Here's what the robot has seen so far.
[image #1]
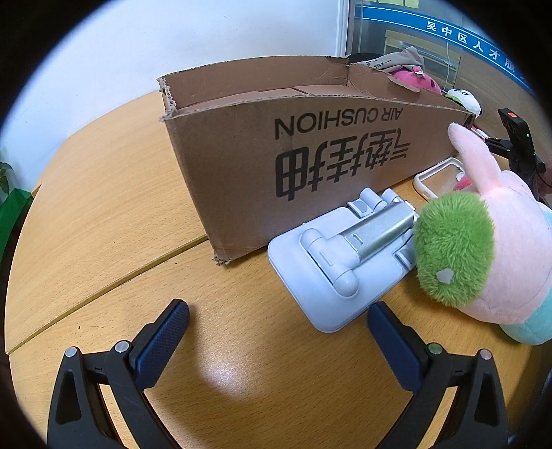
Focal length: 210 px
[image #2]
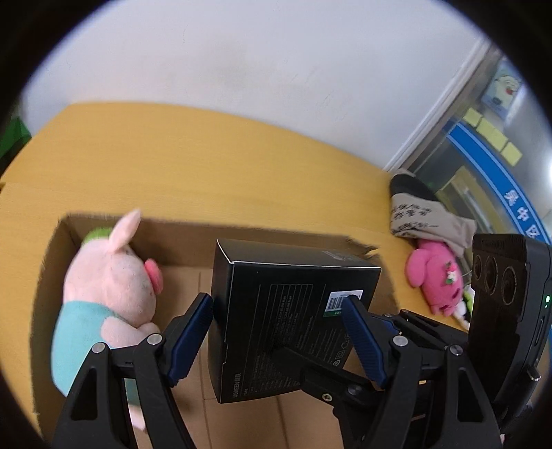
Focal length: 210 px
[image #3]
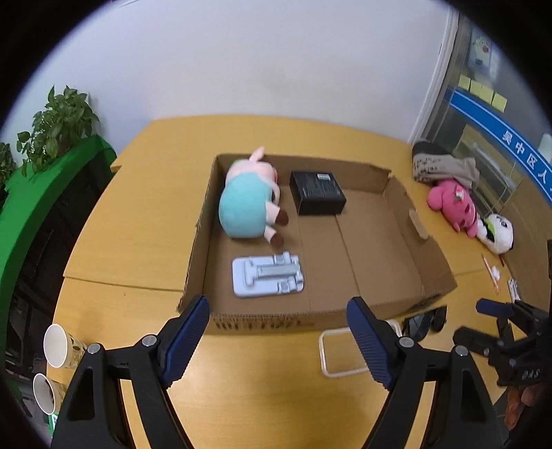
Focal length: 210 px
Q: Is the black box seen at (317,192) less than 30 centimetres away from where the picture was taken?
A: nope
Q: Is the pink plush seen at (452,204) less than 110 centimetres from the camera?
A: yep
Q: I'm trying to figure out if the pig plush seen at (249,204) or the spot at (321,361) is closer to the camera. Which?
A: the spot at (321,361)
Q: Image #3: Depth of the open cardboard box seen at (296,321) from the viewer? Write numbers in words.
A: twenty-four centimetres
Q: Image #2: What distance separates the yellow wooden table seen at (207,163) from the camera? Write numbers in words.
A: thirty-eight centimetres
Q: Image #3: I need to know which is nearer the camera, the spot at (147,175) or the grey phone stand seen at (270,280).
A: the grey phone stand seen at (270,280)
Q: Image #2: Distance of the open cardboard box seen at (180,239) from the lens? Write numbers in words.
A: twenty-one centimetres
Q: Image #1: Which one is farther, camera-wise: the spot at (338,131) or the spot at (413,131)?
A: the spot at (413,131)
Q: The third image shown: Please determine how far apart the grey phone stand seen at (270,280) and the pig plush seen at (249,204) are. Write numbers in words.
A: twelve centimetres
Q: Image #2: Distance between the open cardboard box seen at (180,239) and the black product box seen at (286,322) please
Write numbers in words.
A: sixteen centimetres
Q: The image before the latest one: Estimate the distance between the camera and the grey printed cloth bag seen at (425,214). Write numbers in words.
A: forty-eight centimetres
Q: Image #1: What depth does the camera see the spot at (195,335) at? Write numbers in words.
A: ten centimetres
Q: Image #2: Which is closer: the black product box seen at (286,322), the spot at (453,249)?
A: the black product box seen at (286,322)
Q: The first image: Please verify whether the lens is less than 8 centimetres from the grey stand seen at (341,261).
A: nope
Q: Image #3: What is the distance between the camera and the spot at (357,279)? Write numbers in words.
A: thirty-five centimetres
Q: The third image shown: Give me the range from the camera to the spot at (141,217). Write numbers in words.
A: thirty-eight centimetres
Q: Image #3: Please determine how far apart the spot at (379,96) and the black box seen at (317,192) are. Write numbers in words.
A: seventy centimetres
